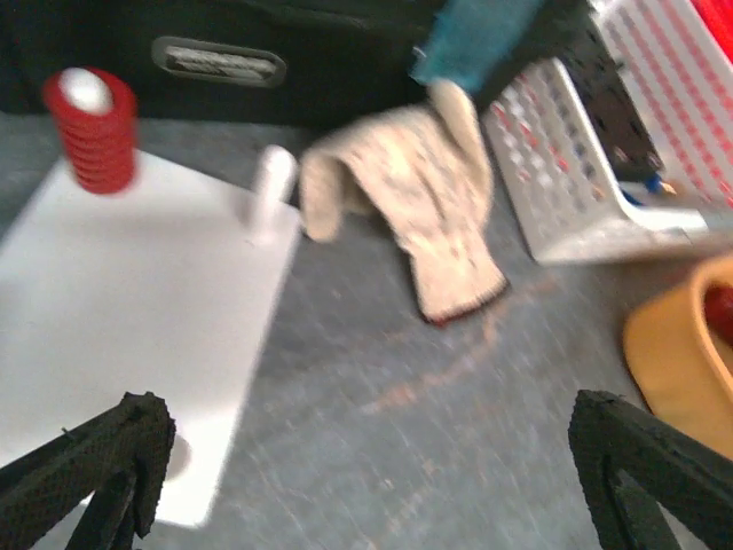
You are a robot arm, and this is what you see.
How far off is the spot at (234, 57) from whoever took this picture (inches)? 8.9 inches.
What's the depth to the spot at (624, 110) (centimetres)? 38.0 centimetres.
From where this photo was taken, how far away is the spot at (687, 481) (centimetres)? 6.1 centimetres.
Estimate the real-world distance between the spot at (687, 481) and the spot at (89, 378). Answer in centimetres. 20.6 centimetres.
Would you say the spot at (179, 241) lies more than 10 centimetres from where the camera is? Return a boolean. True
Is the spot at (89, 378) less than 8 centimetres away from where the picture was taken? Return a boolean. False
